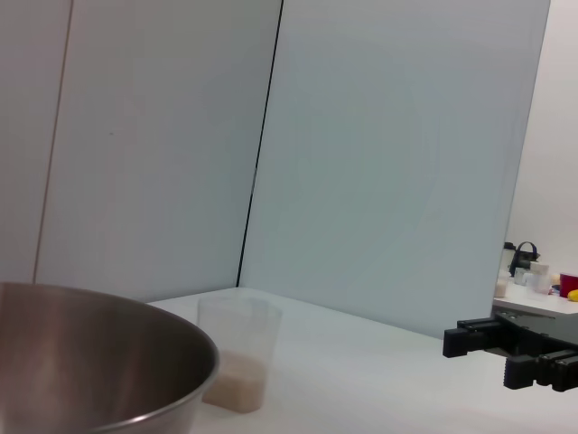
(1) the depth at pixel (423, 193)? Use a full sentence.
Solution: Relative to the camera, pixel (423, 193) sits at a depth of 82.6 centimeters.
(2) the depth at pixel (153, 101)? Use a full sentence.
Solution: Relative to the camera, pixel (153, 101) sits at a depth of 69.0 centimeters.
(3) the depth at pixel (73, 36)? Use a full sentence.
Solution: Relative to the camera, pixel (73, 36) sits at a depth of 57.0 centimeters.
